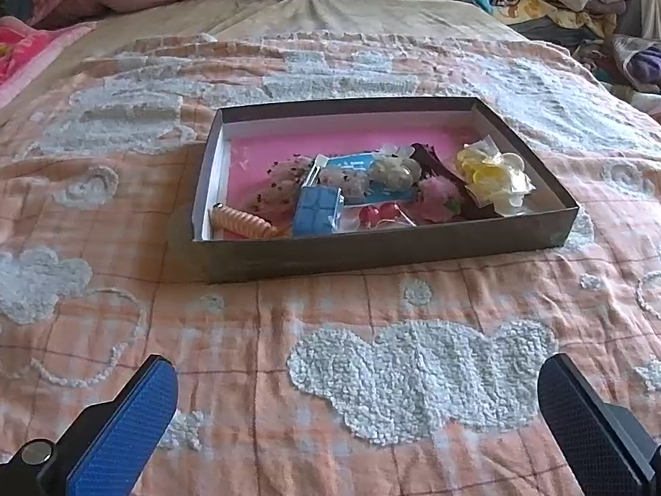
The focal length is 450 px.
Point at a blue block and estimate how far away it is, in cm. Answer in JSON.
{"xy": [317, 211], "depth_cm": 31.0}
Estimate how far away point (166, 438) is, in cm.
22.1
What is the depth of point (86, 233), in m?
0.342
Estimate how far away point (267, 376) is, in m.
0.256
